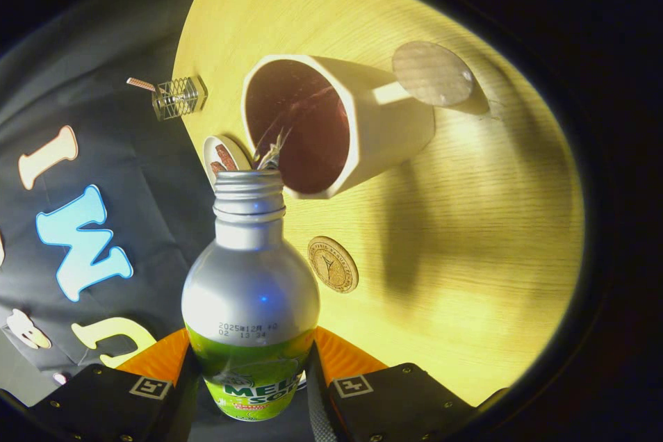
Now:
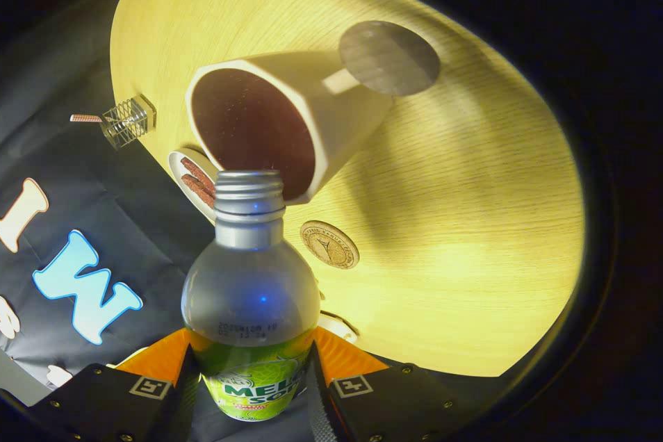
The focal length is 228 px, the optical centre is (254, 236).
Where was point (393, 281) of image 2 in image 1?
[380, 315]
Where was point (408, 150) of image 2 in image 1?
[436, 186]
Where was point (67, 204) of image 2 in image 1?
[94, 159]
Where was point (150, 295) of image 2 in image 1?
[143, 268]
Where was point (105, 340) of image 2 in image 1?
[83, 299]
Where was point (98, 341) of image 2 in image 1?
[75, 298]
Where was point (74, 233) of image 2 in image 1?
[92, 187]
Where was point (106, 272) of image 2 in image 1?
[109, 233]
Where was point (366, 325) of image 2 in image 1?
hidden
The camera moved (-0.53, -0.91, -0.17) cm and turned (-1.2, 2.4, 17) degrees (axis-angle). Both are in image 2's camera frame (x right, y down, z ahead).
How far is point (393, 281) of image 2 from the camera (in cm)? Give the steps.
Same point in image 1: (380, 315)
Lens distortion: too large to triangulate
Depth ≈ 26.6 cm
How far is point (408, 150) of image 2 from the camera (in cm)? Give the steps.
Same point in image 1: (436, 186)
Lens distortion: too large to triangulate
Depth ≈ 14.4 cm
